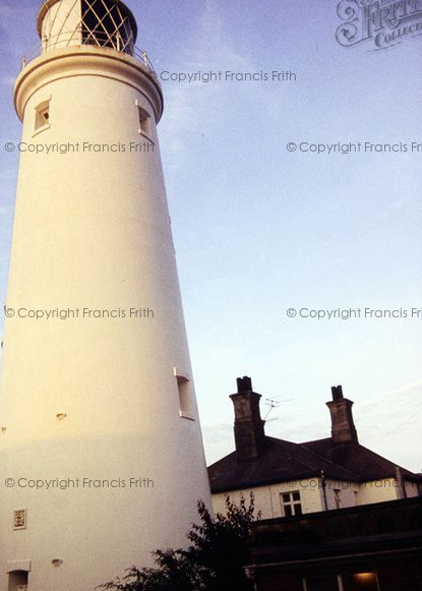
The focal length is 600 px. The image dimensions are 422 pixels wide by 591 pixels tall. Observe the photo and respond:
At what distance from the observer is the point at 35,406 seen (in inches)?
513

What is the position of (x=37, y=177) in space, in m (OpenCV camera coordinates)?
(-4.48, -3.03, 15.60)

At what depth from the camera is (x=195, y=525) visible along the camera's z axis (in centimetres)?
1340

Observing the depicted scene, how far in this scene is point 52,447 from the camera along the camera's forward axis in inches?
495

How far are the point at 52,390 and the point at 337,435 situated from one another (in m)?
21.0

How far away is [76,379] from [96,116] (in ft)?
23.2

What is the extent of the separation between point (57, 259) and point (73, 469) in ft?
16.0

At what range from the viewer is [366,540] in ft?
39.2

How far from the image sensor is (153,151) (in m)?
17.0

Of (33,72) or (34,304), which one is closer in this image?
(34,304)

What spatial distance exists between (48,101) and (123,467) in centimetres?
994

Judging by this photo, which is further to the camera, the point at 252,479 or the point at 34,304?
the point at 252,479

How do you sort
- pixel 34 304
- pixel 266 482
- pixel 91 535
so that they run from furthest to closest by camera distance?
pixel 266 482 → pixel 34 304 → pixel 91 535

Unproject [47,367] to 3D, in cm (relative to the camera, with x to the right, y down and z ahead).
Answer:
(-362, 160, 1325)

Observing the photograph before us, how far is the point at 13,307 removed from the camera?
1438 centimetres

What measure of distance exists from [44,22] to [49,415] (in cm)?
1205

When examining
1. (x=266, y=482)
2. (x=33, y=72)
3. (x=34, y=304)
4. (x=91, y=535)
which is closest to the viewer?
(x=91, y=535)

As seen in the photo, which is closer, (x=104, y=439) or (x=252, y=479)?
(x=104, y=439)

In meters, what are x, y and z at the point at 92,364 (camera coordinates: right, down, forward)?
(-2.63, 1.53, 13.25)

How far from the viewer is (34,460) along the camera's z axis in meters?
12.6

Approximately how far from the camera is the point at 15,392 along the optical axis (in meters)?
13.4

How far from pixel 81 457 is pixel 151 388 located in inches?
86.0

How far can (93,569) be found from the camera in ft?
38.0
